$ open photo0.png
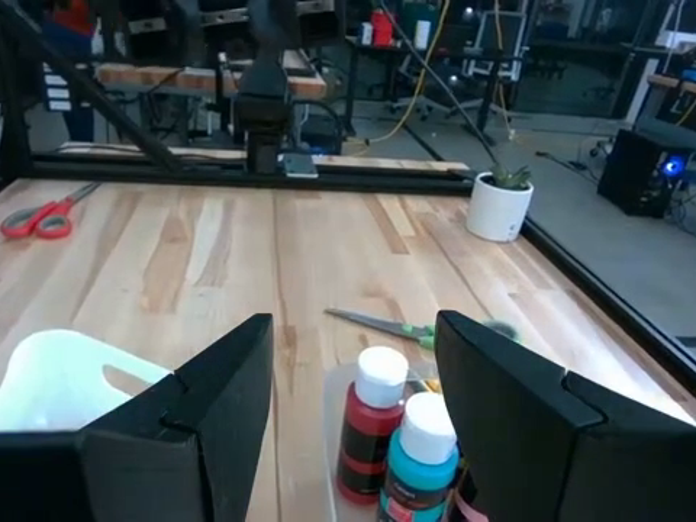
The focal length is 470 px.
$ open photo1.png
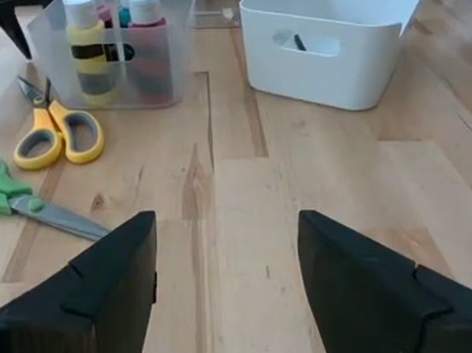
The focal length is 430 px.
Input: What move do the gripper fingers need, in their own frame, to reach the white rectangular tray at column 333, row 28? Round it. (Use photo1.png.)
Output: right 0.10 meters, up 0.03 meters and forward 0.25 meters
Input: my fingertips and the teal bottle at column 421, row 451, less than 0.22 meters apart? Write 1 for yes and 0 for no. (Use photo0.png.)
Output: 1
